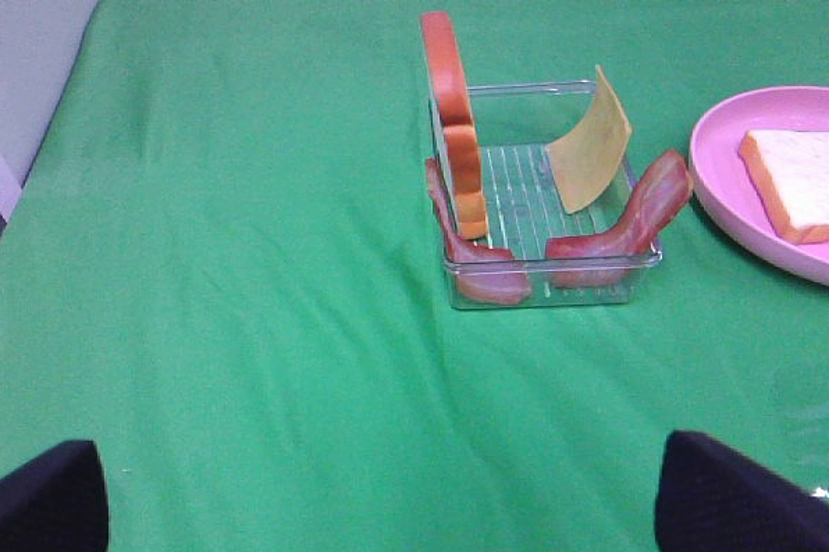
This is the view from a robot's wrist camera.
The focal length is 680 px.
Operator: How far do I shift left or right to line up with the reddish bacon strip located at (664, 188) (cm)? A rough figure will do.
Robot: right 18
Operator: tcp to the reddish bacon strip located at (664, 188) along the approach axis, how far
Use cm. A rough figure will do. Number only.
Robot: 31
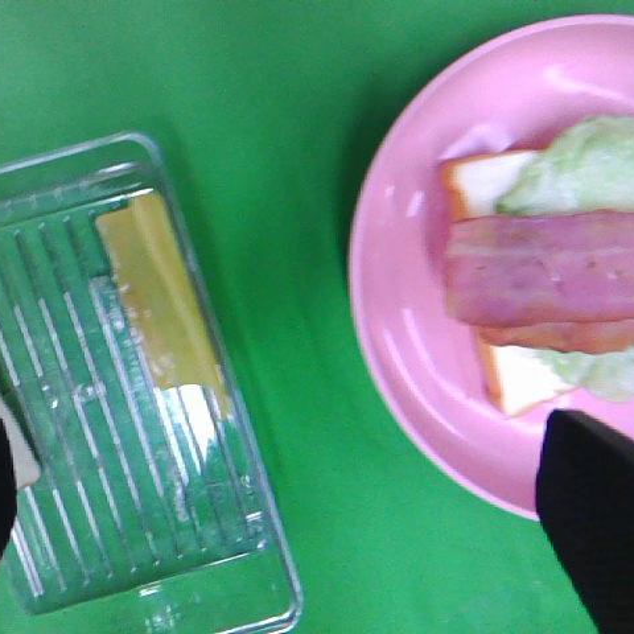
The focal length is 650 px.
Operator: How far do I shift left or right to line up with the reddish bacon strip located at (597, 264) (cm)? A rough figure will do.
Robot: right 13
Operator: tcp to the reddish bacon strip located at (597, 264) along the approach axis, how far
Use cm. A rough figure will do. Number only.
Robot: 15
